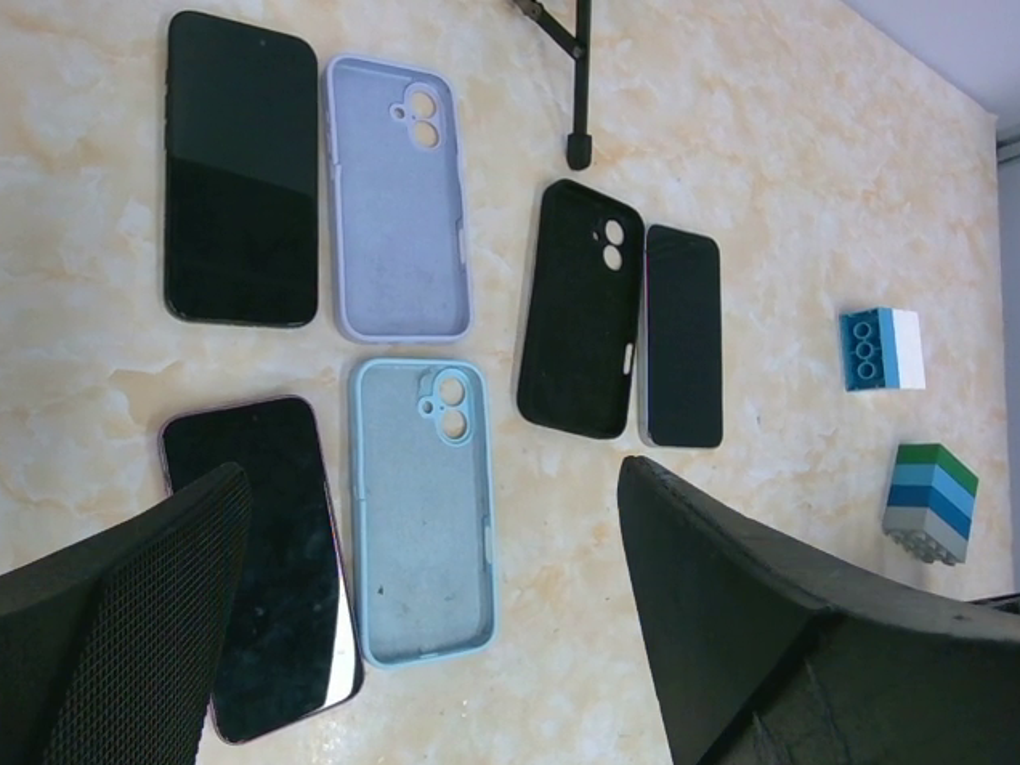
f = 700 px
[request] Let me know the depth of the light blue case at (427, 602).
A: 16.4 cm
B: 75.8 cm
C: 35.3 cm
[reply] C: 35.3 cm
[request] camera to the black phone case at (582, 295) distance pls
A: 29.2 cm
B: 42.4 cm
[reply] B: 42.4 cm
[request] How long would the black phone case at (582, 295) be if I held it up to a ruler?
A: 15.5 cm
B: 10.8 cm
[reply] A: 15.5 cm
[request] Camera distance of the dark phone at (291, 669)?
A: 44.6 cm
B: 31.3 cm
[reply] B: 31.3 cm
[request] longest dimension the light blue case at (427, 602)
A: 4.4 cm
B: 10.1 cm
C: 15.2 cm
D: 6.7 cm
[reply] C: 15.2 cm
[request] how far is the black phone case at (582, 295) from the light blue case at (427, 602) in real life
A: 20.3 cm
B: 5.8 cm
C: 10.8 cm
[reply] A: 20.3 cm
